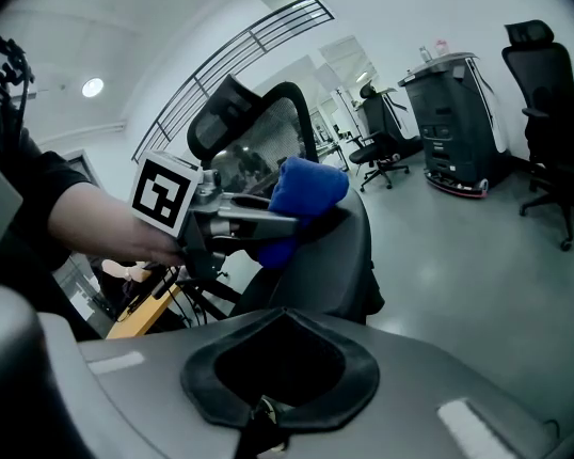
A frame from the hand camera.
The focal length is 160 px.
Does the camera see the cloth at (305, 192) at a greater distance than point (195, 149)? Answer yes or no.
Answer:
No
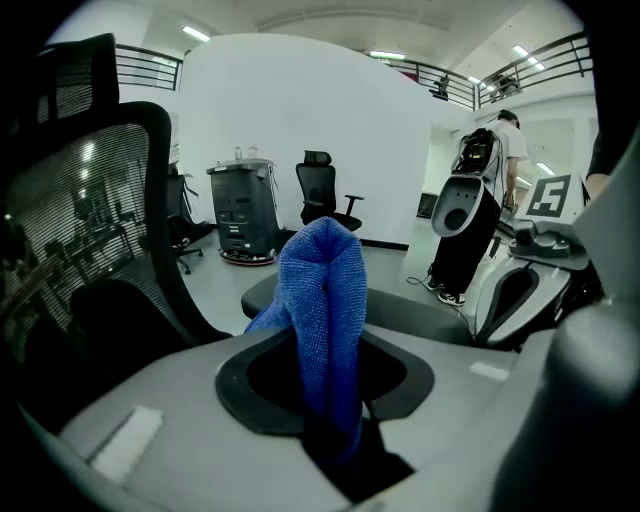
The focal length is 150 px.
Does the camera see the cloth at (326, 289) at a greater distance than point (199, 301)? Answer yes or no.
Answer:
No
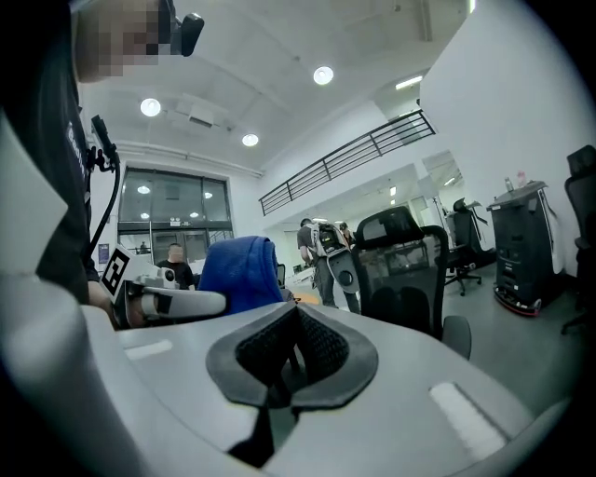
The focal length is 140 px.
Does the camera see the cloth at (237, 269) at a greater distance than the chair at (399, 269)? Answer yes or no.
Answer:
No
